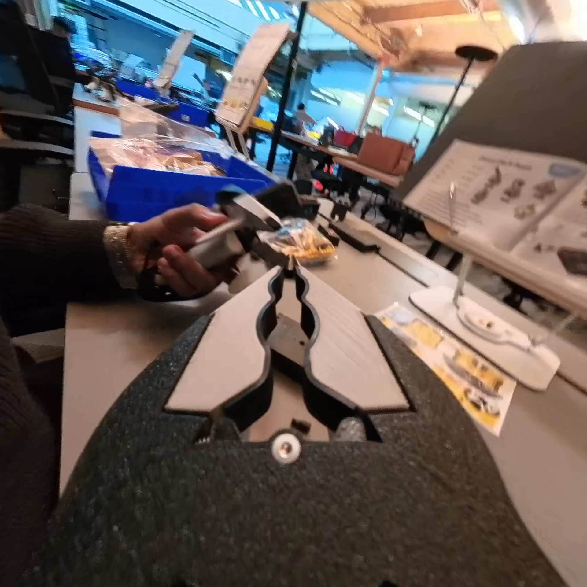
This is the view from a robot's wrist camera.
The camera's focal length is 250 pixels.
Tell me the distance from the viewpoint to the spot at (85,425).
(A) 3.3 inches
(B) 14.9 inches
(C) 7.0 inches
(C)

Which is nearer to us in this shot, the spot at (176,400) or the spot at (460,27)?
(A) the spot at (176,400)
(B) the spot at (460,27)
(A)

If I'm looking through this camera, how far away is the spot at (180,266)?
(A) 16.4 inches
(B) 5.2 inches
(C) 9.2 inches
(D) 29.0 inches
(C)

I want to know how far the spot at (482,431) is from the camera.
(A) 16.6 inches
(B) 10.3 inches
(B)

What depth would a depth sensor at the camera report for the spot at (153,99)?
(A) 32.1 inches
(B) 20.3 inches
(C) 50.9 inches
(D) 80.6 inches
(D)

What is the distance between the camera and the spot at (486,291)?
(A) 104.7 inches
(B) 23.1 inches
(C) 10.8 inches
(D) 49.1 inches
(A)

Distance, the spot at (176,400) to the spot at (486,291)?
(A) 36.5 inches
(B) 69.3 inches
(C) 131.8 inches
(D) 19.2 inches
(C)

